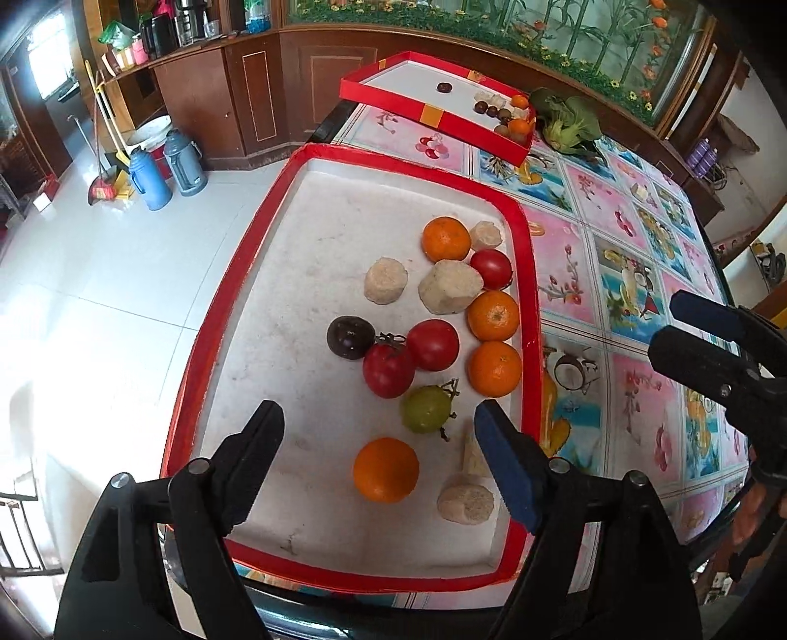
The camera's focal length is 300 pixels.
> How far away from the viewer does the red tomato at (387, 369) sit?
Around 16.0 cm.
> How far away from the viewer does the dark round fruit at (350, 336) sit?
Around 16.8 cm.
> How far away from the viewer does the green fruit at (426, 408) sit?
Around 16.0 cm.
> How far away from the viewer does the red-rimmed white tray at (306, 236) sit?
Around 21.8 cm.
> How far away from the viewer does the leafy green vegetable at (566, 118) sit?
Around 30.4 cm.
